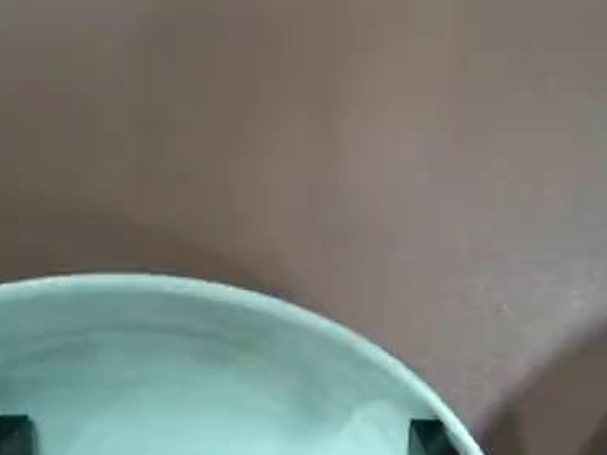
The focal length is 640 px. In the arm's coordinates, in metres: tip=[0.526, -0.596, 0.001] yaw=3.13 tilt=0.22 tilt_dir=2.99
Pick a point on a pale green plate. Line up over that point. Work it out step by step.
Pale green plate: pixel (141, 409)
Where the gripper would land: (224, 427)
Offset right in the picture ≈ -0.020 m
Offset up in the picture ≈ 0.010 m
Picture right, in the arm's axes = (cos(yaw), sin(yaw)) = (cos(3.13), sin(3.13)) = (-1.000, 0.012)
Picture up, in the arm's axes = (-sin(yaw), cos(yaw)) = (-0.012, -1.000)
Move = offset right * picture right + offset up * picture up = -0.020 * (-1.000, 0.012) + 0.010 * (-0.012, -1.000) = (0.020, -0.010) m
New position = tip + move = (0.526, -0.596) + (0.020, -0.010) = (0.546, -0.606) m
Length of the move = sqrt(0.020^2 + (-0.010)^2) = 0.022 m
Lined up already (within 0.02 m)? 0.022 >= 0.02, so no
